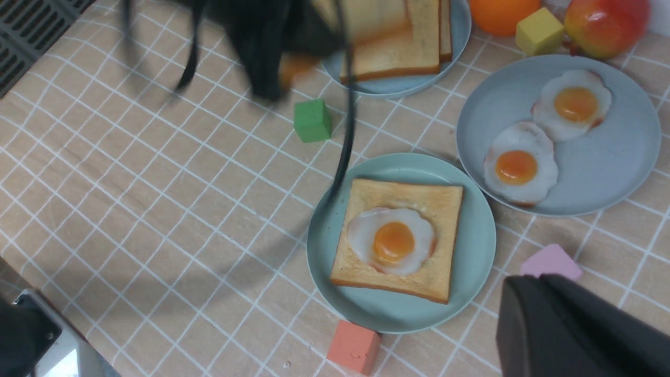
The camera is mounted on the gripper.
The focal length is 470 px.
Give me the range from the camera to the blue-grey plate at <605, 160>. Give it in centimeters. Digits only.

46.3

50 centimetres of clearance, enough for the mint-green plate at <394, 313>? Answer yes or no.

Yes.

